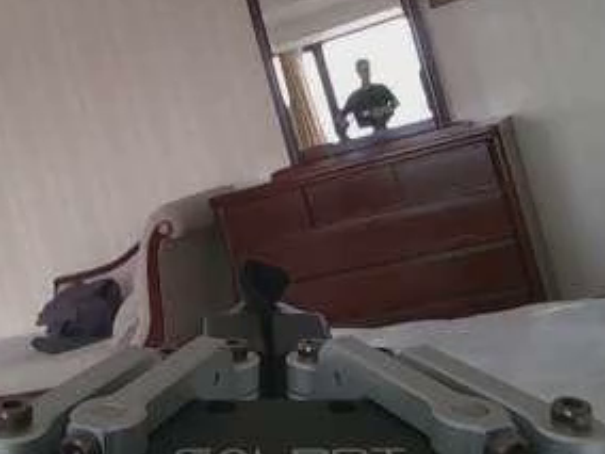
The real-world distance between the spot at 350,216 and the spot at 488,111 is approximately 0.76 m.
A straight line from the spot at 508,220 to the spot at 561,261 would be 0.57 m long.
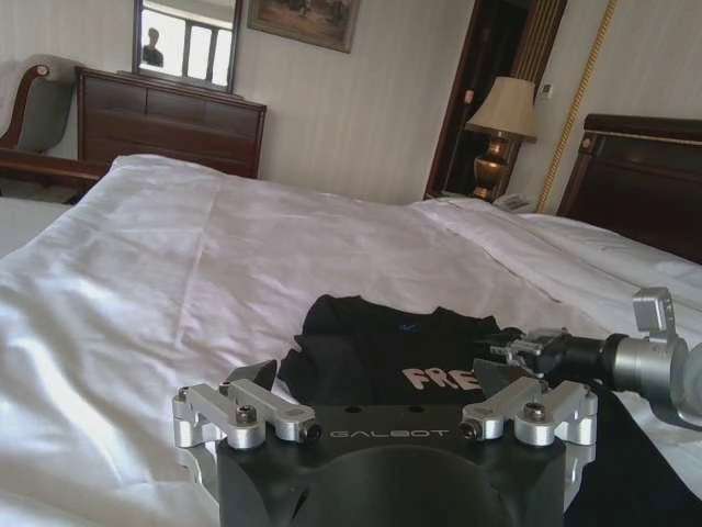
The real-world distance between the spot at 406,132 and the spot at 623,139 is approximately 2.03 m.
A straight line from the spot at 184,508 to the T-shirt @ 373,351 would be 0.34 m long.
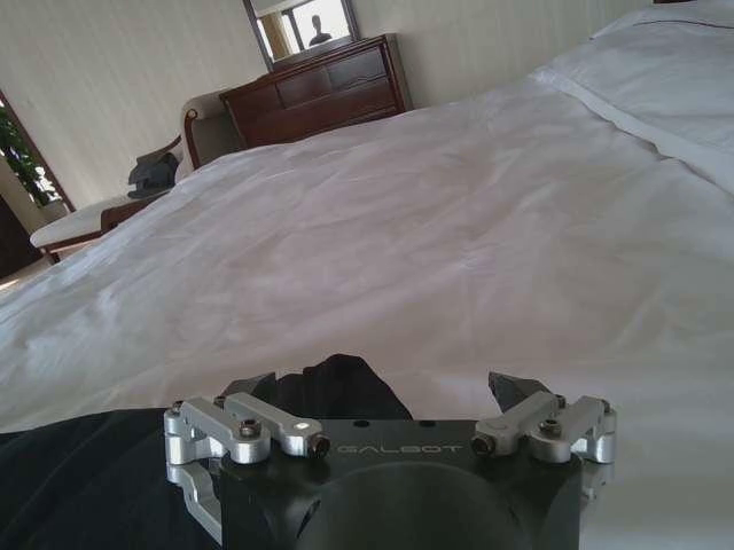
The real-world distance between the spot at 393,186 and the spot at 491,49 is approximately 2.83 m.
A straight line from the spot at 388,79 to the spot at 642,63 would be 2.31 m long.
